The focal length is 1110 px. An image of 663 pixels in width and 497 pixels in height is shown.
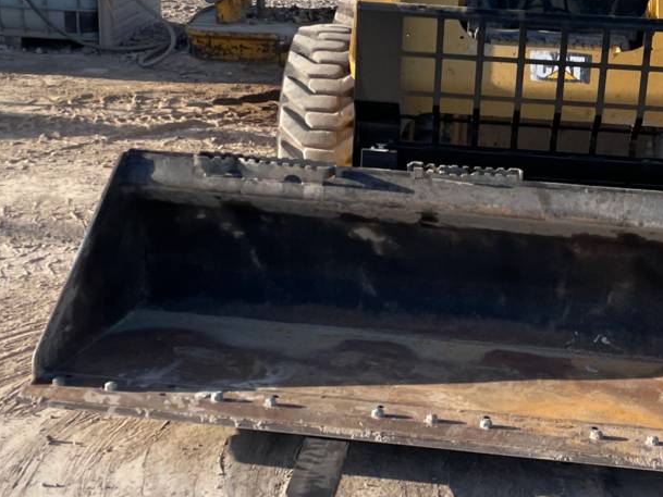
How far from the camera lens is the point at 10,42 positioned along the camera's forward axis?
991 centimetres

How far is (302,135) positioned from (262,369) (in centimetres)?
133

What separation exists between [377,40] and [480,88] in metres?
0.46

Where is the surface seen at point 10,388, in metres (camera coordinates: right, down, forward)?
(-1.14, 0.50, 4.08)

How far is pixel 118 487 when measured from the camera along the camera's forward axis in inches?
137

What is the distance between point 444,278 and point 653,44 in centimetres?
138

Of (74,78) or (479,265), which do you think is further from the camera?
(74,78)

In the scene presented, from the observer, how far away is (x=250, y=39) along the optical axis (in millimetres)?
9246

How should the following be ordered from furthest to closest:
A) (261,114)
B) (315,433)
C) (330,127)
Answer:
(261,114), (330,127), (315,433)

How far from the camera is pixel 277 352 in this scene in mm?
3825

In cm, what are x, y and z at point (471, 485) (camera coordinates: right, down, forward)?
(44, 75, 349)

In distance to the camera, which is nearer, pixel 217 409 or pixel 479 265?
pixel 217 409

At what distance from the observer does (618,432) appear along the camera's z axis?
10.8 feet

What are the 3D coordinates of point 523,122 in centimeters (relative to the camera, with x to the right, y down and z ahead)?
(77, -51, 445)

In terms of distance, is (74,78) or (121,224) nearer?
(121,224)

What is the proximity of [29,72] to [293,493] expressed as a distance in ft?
22.0

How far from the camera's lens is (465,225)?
12.8 ft

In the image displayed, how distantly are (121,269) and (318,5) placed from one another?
7774 millimetres

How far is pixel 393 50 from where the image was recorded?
164 inches

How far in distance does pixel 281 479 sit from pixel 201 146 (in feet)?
13.0

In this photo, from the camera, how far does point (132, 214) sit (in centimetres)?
406

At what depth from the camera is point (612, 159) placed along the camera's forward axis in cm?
425

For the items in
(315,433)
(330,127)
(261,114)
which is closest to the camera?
(315,433)
